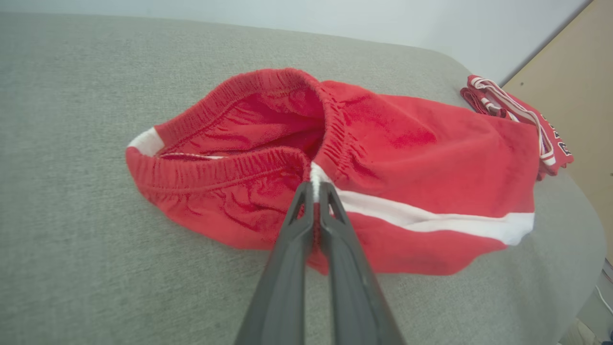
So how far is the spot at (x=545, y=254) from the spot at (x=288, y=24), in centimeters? ~57 cm
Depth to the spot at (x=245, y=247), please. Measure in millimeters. ~135 mm
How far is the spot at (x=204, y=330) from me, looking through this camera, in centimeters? ~11 cm
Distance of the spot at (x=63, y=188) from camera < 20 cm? yes
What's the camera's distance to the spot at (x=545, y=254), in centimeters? ~25 cm
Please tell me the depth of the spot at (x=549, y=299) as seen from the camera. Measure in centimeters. ~22 cm
